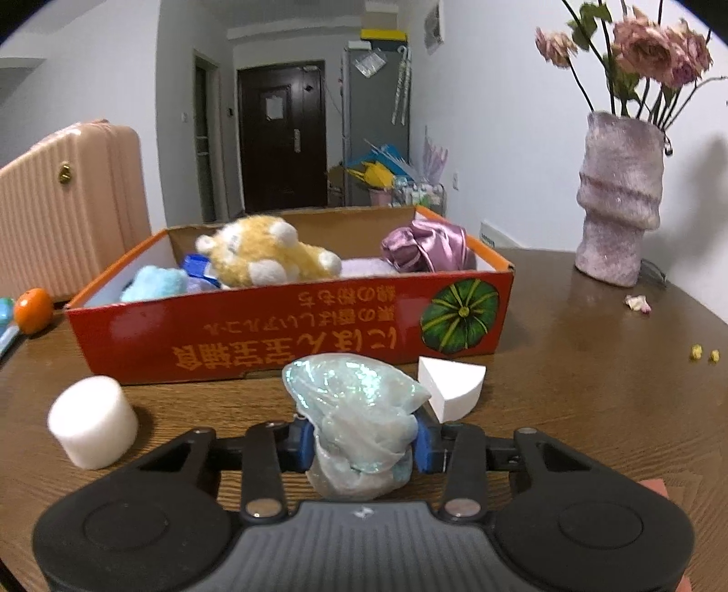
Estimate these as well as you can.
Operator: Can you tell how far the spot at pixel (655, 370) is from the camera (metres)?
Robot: 0.222 metres
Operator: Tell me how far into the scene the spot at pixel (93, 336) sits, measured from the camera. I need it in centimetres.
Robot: 18.7 centimetres
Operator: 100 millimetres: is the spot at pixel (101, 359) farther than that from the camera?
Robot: yes
